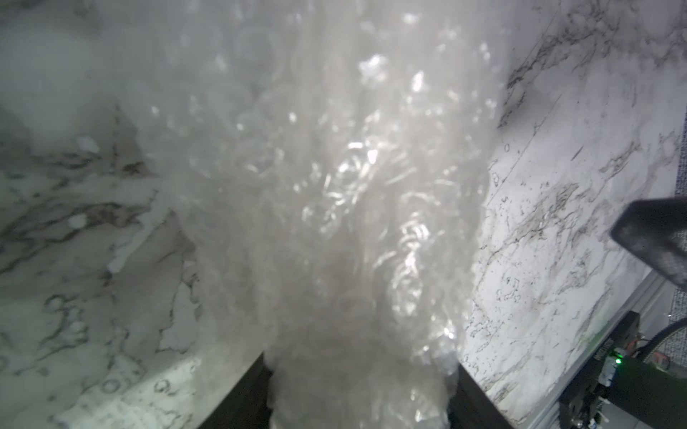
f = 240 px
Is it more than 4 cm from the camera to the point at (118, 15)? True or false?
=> true
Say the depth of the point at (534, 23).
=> approx. 15.3 cm
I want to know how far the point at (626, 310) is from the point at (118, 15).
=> approx. 58.5 cm
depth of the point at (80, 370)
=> approx. 8.1 cm
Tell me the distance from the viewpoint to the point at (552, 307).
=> approx. 24.0 cm
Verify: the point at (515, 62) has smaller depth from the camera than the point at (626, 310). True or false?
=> true
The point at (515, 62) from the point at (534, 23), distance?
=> approx. 2.8 cm
